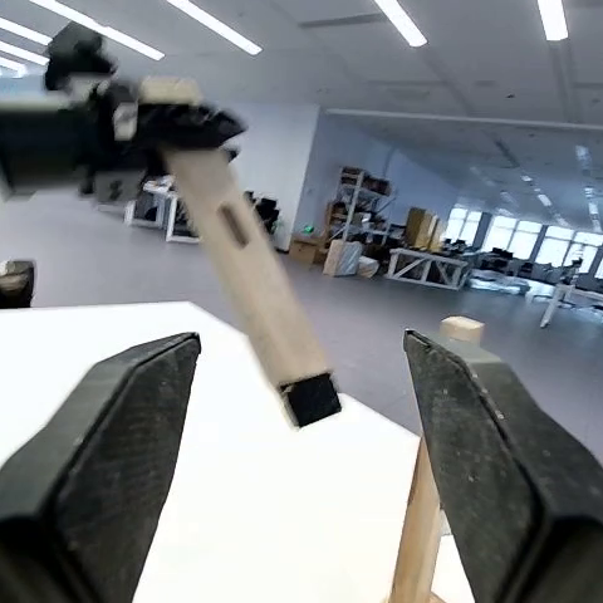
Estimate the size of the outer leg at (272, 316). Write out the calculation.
Real size ≈ 16.9 cm
Edges: (193, 151), (321, 418)
Size in the image = sqrt((321 - 193)^2 + (418 - 151)^2) = 296 px
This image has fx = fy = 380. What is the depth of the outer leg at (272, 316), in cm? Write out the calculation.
Depth = focal length * real size / size in the image = 380 * 16.9 / 296 = 21.7 cm
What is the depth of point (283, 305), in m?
0.214
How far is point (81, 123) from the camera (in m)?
0.208
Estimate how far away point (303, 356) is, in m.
0.213
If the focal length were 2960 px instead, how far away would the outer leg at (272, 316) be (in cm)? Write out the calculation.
Depth = focal length * real size / size in the image = 2960 * 16.9 / 296 = 169.0 cm
